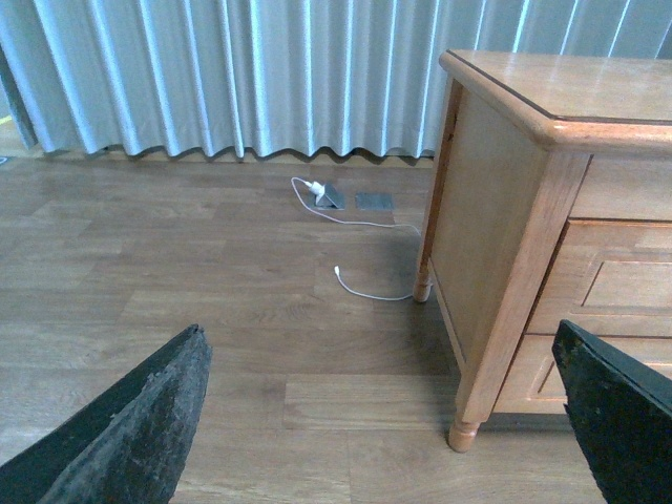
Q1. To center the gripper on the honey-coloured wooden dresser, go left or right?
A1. Right

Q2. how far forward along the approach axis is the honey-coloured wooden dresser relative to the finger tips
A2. 28.1cm

